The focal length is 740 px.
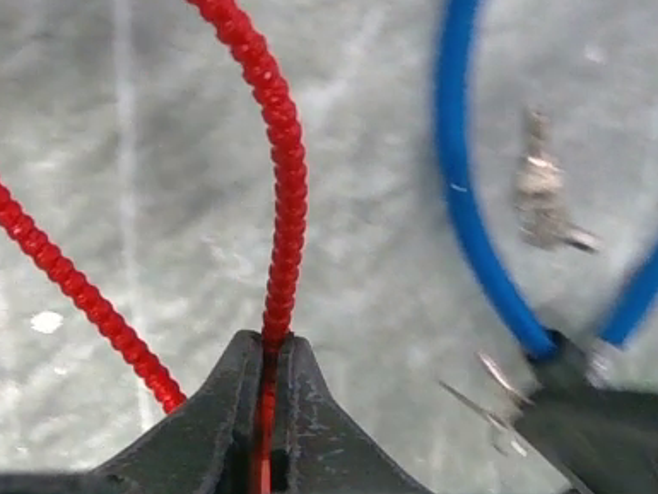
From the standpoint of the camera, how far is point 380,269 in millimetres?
277

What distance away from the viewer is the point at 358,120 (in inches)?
9.90

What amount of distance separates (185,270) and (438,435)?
0.15 m

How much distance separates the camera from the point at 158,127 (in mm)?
221

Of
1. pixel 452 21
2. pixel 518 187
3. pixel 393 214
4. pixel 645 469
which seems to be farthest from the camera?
pixel 518 187

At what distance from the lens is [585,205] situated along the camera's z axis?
31.7 centimetres

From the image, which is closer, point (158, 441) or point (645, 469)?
point (158, 441)

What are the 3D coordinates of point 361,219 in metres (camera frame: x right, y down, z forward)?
(0.011, -0.010, 0.266)

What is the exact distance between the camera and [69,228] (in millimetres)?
217

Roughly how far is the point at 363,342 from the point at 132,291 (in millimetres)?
95

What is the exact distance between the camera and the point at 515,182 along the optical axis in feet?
0.96

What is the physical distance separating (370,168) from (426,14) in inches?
2.15

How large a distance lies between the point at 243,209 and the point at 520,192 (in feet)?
0.38

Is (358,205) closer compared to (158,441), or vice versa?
(158,441)

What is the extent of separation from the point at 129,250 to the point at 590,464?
0.489ft

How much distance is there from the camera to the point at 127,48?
0.21 metres

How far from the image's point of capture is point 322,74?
23.9 centimetres

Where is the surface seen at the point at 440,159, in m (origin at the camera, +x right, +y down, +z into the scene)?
(0.040, -0.031, 0.267)

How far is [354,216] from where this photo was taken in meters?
0.26

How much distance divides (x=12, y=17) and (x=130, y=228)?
0.07 metres

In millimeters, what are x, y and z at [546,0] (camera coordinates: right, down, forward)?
(79, -89, 272)

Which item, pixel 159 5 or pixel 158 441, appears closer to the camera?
pixel 158 441

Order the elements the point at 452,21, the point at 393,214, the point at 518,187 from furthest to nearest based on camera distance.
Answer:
the point at 518,187 > the point at 393,214 > the point at 452,21
